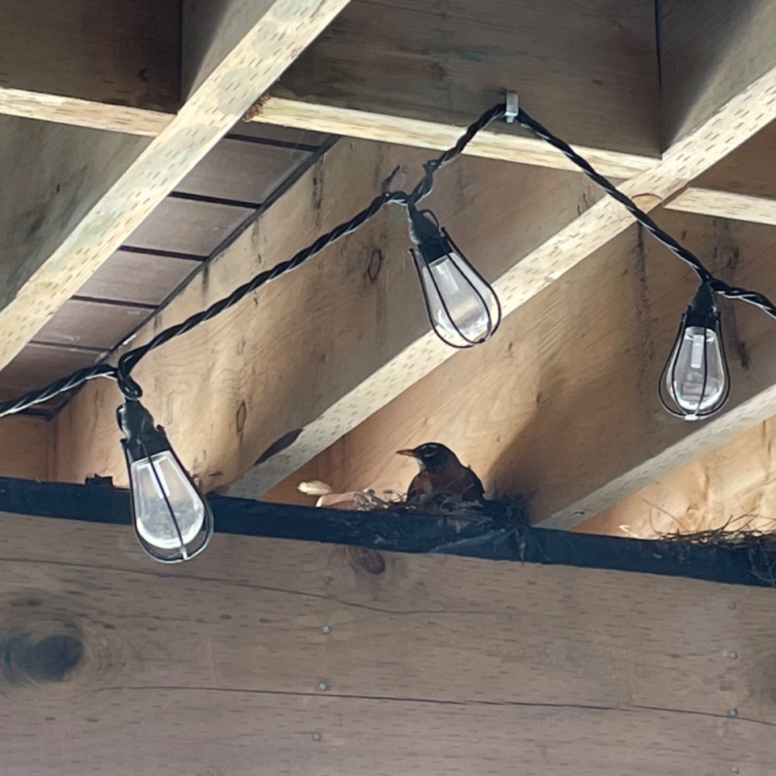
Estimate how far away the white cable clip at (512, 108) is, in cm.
151.9
